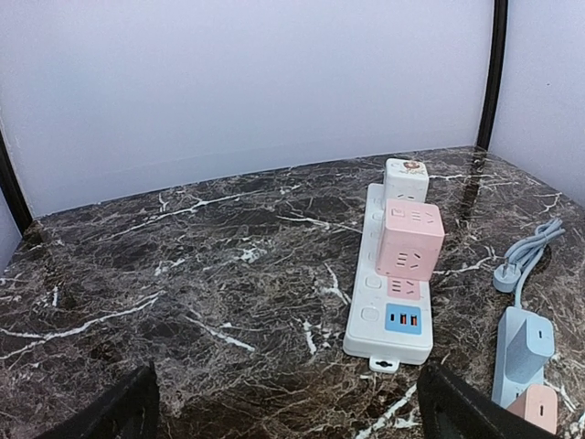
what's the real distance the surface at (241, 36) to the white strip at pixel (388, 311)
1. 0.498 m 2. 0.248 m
1. 0.498 m
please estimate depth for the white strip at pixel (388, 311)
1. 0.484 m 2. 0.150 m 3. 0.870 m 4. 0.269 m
4. 0.269 m
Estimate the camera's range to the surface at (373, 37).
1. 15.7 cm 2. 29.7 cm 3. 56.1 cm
3. 56.1 cm
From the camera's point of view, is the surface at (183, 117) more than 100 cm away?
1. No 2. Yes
1. No
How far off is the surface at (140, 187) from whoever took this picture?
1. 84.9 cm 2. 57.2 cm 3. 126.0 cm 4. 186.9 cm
2. 57.2 cm
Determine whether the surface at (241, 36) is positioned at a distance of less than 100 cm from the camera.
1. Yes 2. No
1. Yes
